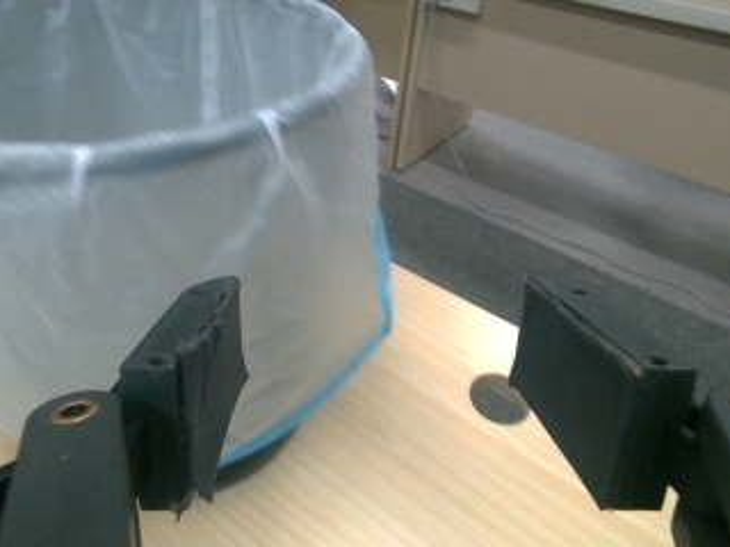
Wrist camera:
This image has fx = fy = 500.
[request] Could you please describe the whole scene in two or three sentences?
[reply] A round mesh bin with a translucent plastic liner that has a blue edge stands on a light wooden surface, between and behind two dark gripper fingers. A dark round disc is set on the surface near the right finger. In the background there is a grey carpeted floor, beige desk panels and a thin cable.
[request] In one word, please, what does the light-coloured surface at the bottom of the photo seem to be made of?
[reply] Wood
[request] Could you estimate how far the surface at (487, 229) is from the camera in cm?
[reply] 166.7 cm.
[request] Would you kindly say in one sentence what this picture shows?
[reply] The picture shows a gripper's two dark fingers open in front of a bin lined with a translucent bag, in what looks like an office.
[request] Measure the straight-line distance from the bin at (80, 229) to the surface at (617, 504). Give it in cm.
[reply] 14.9 cm.
[request] The bin at (80, 229) vs the surface at (514, 26): is the first one nearer the camera?
[reply] Yes.
[request] How far back from the lens is the surface at (532, 500) in cm?
[reply] 35.4 cm.
